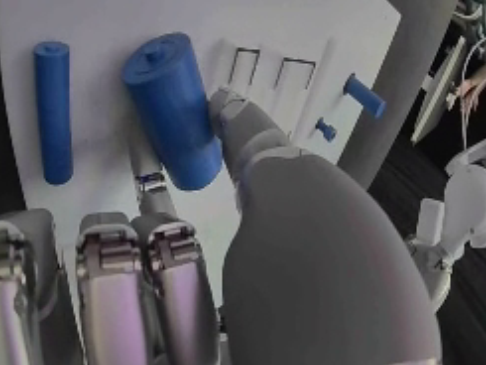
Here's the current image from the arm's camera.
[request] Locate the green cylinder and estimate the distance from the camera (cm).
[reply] green cylinder not found
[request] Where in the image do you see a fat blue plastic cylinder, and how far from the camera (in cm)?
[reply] (173, 108), 11.5 cm
